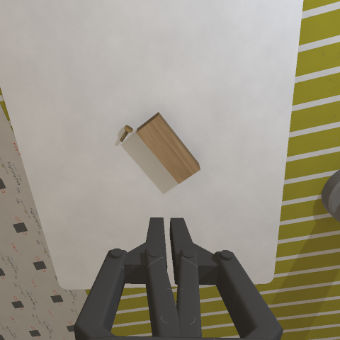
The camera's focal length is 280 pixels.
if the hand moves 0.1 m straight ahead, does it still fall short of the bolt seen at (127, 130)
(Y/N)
Y

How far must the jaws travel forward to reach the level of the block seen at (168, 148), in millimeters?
The block seen at (168, 148): 229 mm.

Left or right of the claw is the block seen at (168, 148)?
Right, no doubt.

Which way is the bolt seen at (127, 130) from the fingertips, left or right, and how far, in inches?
About 1.5 in to the left.

